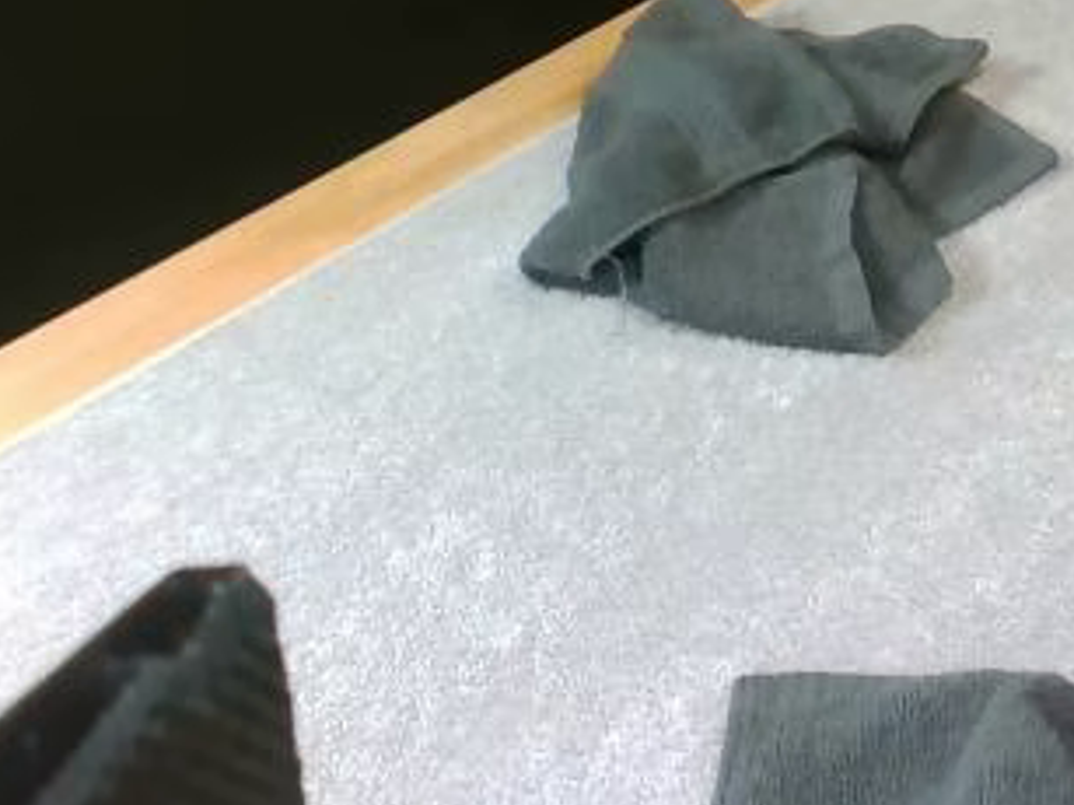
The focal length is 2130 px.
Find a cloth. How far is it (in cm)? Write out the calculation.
Position in the image: (764, 176)
Edge pixels: (581, 121), (975, 217)
Size in the image = √((975 - 581)² + (217 - 121)²) = 406 px
Physical size ≈ 15.3 cm
Distance from the camera = focal length · physical size / size in the image = 2130 · 15.3 / 406 = 80.3 cm
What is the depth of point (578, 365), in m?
0.699
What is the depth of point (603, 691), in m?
0.574
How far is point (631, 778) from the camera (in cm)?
54.7
